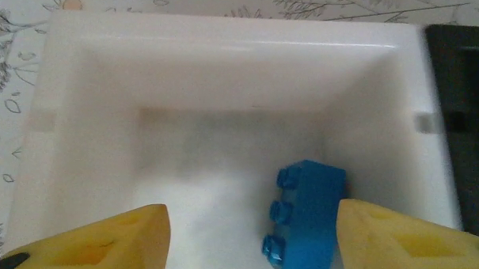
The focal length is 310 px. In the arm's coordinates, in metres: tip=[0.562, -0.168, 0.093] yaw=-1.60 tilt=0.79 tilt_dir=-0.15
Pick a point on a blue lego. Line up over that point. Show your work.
Blue lego: at (298, 249)
Spot straight below the gripper: (237, 216)
Gap right in the image ≈ 0.021 m
Gap up in the image ≈ -0.013 m
Image right, in the arm's axes = (cos(yaw), sin(yaw)) = (cos(-1.60), sin(-1.60)) = (-0.029, -1.000)
Image up, in the arm's axes = (-sin(yaw), cos(yaw)) = (1.000, -0.029)
Move = gap right × image right + gap up × image up = 0.021 × (-0.029, -1.000) + (-0.013) × (1.000, -0.029) = (-0.014, -0.021) m
New position = tip + move = (0.562, -0.168) + (-0.014, -0.021) = (0.548, -0.189) m
Length of the move = √((-0.014)² + (-0.021)²) = 0.025 m
Lined up to begin with (within 0.02 m)? 0.025 ≥ 0.02, so no
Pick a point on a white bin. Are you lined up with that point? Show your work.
White bin: at (176, 111)
Spot straight below the gripper: (237, 216)
Gap right in the image ≈ -0.033 m
Gap up in the image ≈ 0.053 m
Image right, in the arm's axes = (cos(yaw), sin(yaw)) = (cos(-1.60), sin(-1.60)) = (-0.029, -1.000)
Image up, in the arm's axes = (-sin(yaw), cos(yaw)) = (1.000, -0.029)
Move = gap right × image right + gap up × image up = -0.033 × (-0.029, -1.000) + 0.053 × (1.000, -0.029) = (0.054, 0.031) m
New position = tip + move = (0.562, -0.168) + (0.054, 0.031) = (0.616, -0.137) m
Length of the move = √(0.054² + 0.031²) = 0.062 m
Lined up (within 0.02 m)? 0.062 ≥ 0.02, so no
